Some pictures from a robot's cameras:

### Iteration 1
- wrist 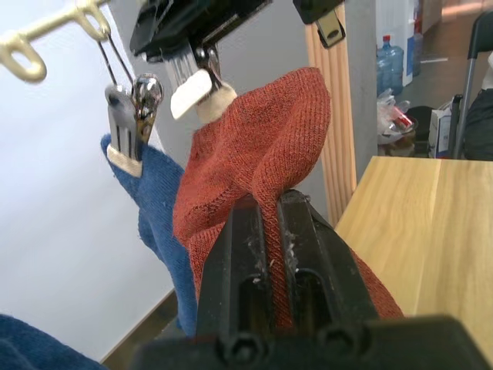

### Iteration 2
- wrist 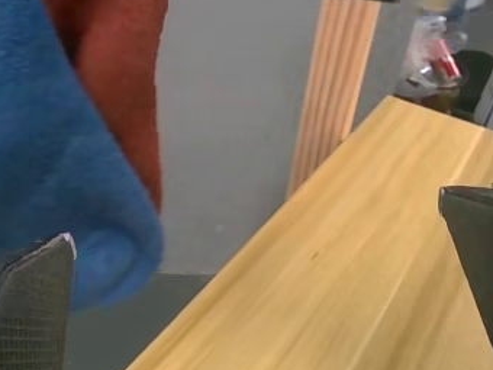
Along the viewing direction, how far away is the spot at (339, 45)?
approximately 456 millimeters

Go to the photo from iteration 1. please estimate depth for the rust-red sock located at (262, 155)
approximately 106 millimeters

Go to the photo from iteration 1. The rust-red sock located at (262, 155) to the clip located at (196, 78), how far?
approximately 49 millimeters

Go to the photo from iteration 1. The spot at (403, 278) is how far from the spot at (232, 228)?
approximately 257 millimeters

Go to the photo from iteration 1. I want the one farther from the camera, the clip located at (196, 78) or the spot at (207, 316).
the clip located at (196, 78)

